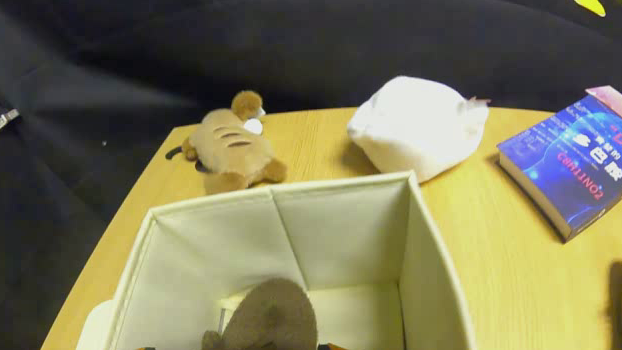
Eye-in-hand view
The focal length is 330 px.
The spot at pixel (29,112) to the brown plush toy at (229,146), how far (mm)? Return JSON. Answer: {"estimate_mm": 589}
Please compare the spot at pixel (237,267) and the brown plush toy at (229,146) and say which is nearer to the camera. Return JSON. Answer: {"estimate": "spot at pixel (237,267)"}
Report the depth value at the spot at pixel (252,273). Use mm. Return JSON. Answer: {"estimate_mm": 274}
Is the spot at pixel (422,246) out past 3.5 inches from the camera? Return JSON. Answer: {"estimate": true}
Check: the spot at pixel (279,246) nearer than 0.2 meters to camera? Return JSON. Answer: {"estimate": false}
